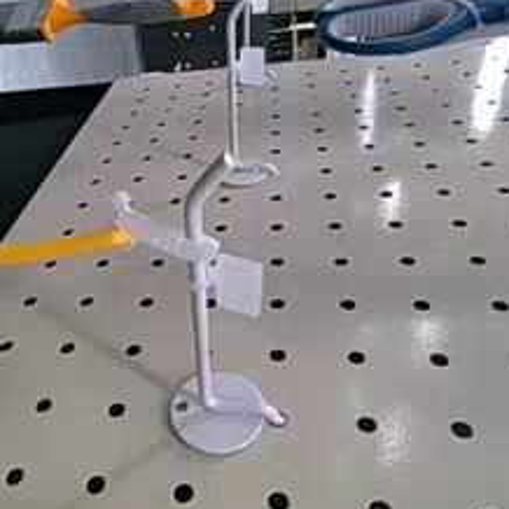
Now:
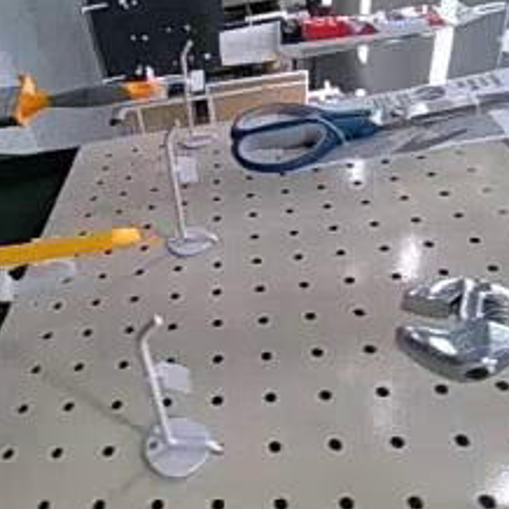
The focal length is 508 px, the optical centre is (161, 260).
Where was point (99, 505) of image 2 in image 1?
[95, 483]
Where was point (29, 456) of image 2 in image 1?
[4, 406]
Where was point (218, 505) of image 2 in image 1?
[279, 501]
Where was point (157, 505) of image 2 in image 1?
[184, 492]
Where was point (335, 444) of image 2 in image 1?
[460, 429]
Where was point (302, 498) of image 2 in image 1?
[415, 506]
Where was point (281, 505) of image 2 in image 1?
out of view
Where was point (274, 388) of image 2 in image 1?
[361, 346]
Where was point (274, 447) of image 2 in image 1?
[365, 424]
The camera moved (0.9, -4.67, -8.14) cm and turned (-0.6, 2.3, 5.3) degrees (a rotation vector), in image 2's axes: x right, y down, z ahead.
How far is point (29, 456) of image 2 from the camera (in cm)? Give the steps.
In image 1: (4, 406)
Lens distortion: small
With the camera's turn undone = (4, 406) rotated by (0.6, -2.3, -5.3) degrees = (-4, 417)
Parallax in y = 417 - 456 = -39 px
Pixels from centre = 417 - 260 = 157 px
Depth = (focal length * move down - pixels from centre * move ahead) / parallax = (508 * (-4.67) - 157 * (-8.14)) / (-39) = (-2372.36 - (-1277.98)) / (-39) = -1094.38 / (-39) = 28.1 cm
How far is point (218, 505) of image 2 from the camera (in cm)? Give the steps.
In image 1: (279, 501)
Lens distortion: small
With the camera's turn undone = (279, 501) rotated by (0.6, -2.3, -5.3) degrees = (278, 482)
Parallax in x = 278 - 218 = 60 px
Pixels from centre = 278 - 161 = 117 px
Depth = (focal length * move right - pixels from centre * move ahead) / parallax = (508 * 0.9 - 117 * (-8.14)) / 60 = (457.2 - (-952.38)) / 60 = 1409.58 / 60 = 23.5 cm
